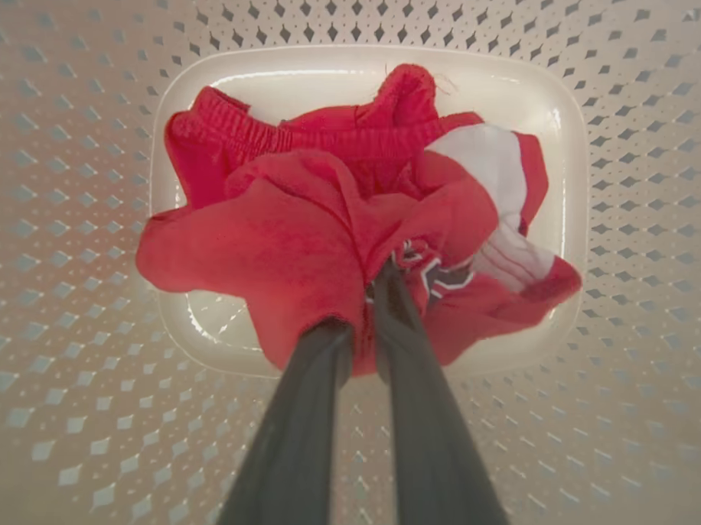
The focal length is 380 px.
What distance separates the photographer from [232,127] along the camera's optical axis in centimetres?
19.8

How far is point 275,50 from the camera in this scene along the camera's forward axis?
0.211 metres

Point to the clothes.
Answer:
[313, 221]

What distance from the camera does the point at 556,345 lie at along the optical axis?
8.95 inches

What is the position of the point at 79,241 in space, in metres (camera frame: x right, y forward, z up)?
(-0.122, 0.174, 0.010)

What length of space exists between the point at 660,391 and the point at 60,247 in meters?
0.273

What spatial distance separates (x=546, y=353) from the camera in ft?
0.747

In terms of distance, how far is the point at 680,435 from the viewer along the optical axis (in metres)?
0.143

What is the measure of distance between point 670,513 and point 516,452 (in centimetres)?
5.9

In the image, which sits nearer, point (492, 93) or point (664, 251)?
point (664, 251)

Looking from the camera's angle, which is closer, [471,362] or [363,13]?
[363,13]

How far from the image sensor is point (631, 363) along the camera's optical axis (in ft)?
0.597

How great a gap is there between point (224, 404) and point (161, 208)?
113mm

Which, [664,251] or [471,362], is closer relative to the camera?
[664,251]

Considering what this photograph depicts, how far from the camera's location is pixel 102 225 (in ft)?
0.606

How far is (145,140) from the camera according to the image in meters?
0.203

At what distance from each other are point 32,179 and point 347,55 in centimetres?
16.3

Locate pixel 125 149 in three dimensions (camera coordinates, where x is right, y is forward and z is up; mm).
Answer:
(-112, 191, 56)
